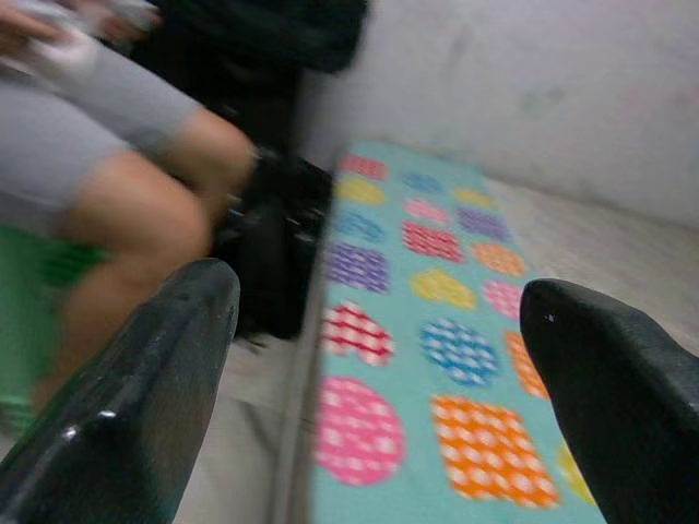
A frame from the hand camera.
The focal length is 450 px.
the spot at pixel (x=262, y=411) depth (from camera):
92.0 cm.
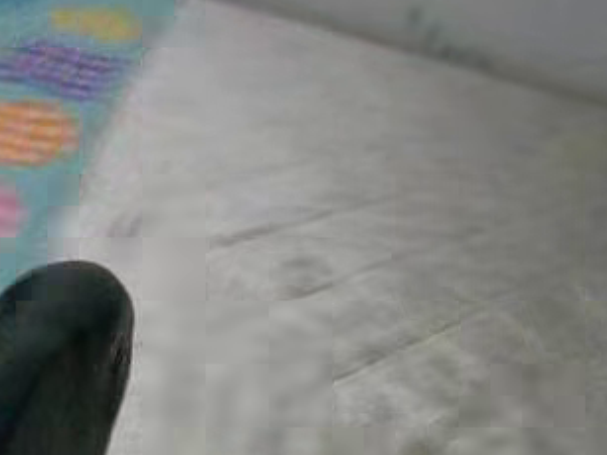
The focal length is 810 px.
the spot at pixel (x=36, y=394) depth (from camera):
7.2 cm.
